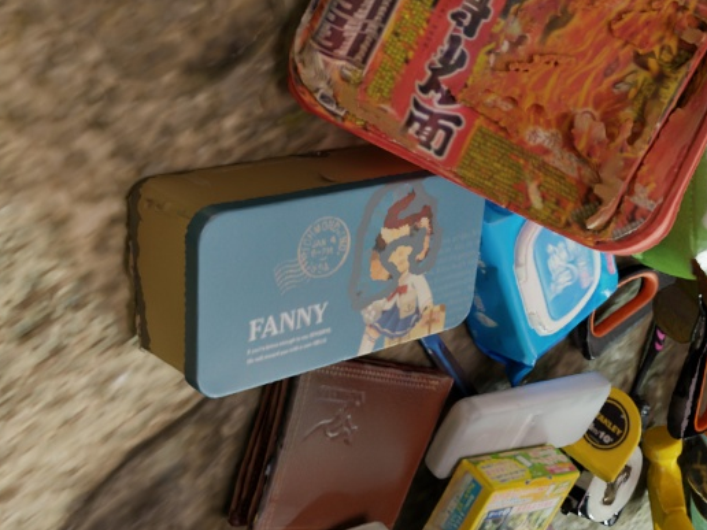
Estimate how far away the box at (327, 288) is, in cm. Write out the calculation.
Edge pixels: (133, 295), (480, 243)
Real span ≈ 16.1 cm
Span in pixels = √((480 − 133)² + (295 − 243)²) = 351 px
Focal length ≈ 1260 px
Depth = focal length × real span ÷ span in pixels = 1260 × 16.1 ÷ 351 = 57.8 cm
